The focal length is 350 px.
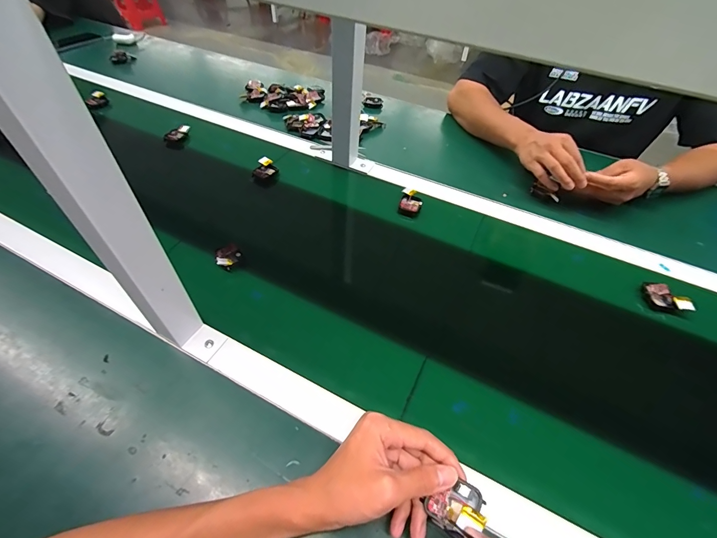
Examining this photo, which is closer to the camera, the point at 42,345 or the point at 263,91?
the point at 42,345

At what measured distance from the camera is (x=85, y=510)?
12.48 inches

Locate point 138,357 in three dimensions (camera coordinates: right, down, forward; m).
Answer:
(-0.262, 0.105, 0.409)

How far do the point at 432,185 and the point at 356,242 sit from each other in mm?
315

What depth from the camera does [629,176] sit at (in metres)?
0.577

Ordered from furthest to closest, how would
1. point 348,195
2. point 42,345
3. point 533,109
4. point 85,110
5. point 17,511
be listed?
1. point 533,109
2. point 348,195
3. point 42,345
4. point 17,511
5. point 85,110

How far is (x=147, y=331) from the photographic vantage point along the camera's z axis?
427 mm

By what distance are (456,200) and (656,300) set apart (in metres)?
0.322

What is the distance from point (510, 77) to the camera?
2.533 ft

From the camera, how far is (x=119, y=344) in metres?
0.417

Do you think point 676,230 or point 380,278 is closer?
point 676,230

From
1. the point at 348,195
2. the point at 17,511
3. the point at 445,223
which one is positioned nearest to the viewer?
the point at 17,511

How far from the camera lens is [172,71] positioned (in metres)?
1.007

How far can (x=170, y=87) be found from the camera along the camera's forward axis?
1.022 meters

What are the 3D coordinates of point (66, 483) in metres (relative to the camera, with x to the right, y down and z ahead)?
(-0.276, 0.203, 0.327)

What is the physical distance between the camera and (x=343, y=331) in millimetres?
476

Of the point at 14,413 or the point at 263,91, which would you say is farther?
the point at 263,91

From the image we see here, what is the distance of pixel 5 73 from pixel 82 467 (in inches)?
13.62

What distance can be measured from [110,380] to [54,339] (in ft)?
0.318

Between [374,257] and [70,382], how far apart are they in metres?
0.685

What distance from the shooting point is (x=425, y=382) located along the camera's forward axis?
16.31 inches

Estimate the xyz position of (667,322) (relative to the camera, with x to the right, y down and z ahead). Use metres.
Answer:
(0.438, 0.075, 0.502)

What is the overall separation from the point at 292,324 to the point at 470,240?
1.059 feet
